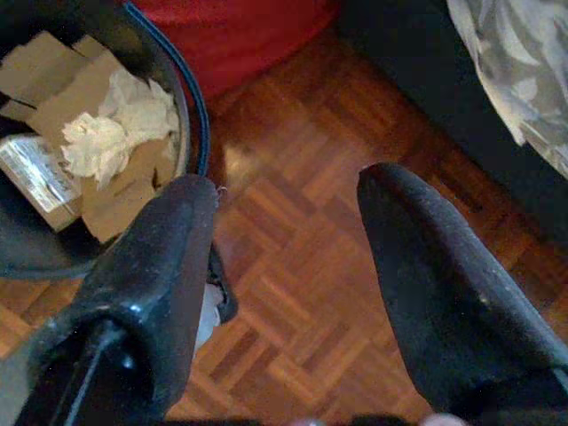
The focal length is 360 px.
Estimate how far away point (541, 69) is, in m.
0.354
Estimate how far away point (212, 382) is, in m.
0.646
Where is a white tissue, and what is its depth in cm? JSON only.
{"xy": [137, 111], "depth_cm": 43.9}
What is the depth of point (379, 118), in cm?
65.3
